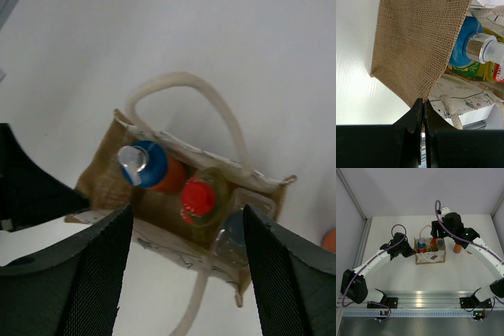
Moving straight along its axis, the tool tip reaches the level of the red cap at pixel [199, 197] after 5 cm.
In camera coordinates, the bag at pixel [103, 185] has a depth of 34 cm.
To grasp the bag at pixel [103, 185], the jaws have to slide left.
